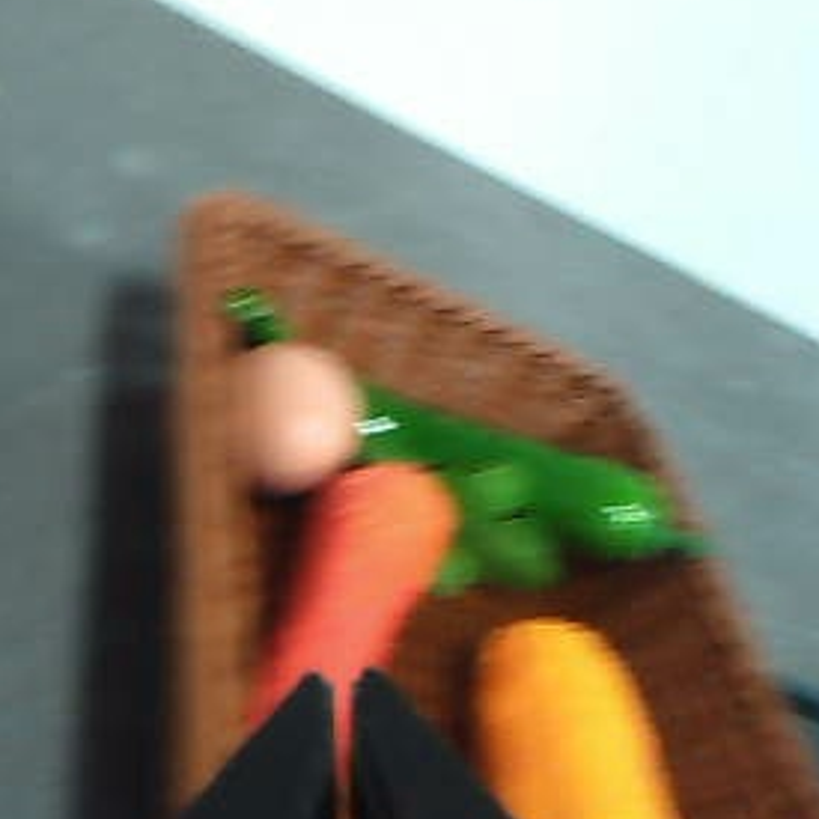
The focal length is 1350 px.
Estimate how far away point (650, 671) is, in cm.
42.1
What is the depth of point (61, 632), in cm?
34.6
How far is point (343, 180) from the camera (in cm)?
68.6
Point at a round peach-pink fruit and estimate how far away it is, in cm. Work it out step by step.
Location: (299, 415)
Edges: (294, 343), (294, 492)
Span in pixels = 492 - 343 = 149 px
Real span ≈ 4.6 cm
Distance from the camera = focal length * real span / span in pixels = 1350 * 4.6 / 149 = 41.7 cm
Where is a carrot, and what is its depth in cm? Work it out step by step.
Location: (352, 564)
Edges: (293, 591), (396, 636)
Span in pixels = sqrt((396 - 293)^2 + (636 - 591)^2) = 112 px
Real span ≈ 3.0 cm
Distance from the camera = focal length * real span / span in pixels = 1350 * 3.0 / 112 = 36.2 cm
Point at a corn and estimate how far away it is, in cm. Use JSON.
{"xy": [597, 799], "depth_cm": 33.0}
